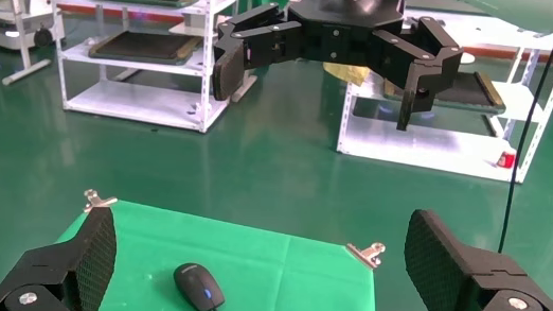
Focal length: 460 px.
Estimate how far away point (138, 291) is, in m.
0.811
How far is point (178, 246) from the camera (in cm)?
91.5
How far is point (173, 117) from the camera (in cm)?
309.5
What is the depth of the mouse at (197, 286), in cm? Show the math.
Physical size ≈ 9.5 cm
Edge pixels: (182, 265), (214, 308)
Size in the image = √((214 - 182)² + (308 - 265)²) = 54 px
Distance = focal length · physical size / size in the image = 460 · 9.5 / 54 = 80.9 cm
